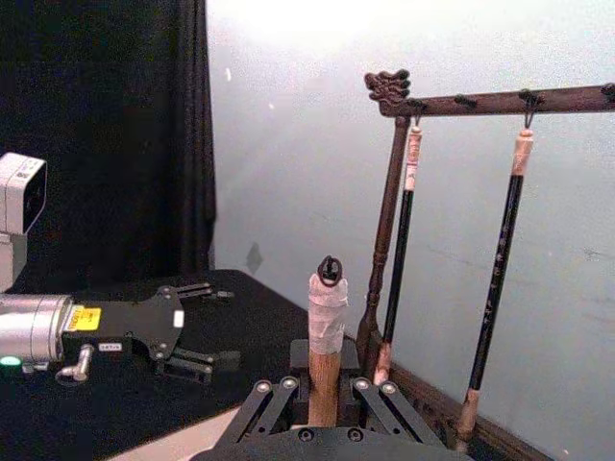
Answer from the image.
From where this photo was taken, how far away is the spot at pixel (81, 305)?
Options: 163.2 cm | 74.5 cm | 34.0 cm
34.0 cm
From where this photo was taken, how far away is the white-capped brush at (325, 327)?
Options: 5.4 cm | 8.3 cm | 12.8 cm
12.8 cm
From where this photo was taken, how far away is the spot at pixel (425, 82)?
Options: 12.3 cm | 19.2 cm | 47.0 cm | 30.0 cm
47.0 cm
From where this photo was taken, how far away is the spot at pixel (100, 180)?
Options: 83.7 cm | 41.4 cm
83.7 cm
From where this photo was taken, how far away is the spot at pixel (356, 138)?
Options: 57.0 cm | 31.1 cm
57.0 cm
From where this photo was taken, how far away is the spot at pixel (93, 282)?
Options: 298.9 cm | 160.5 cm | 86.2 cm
86.2 cm
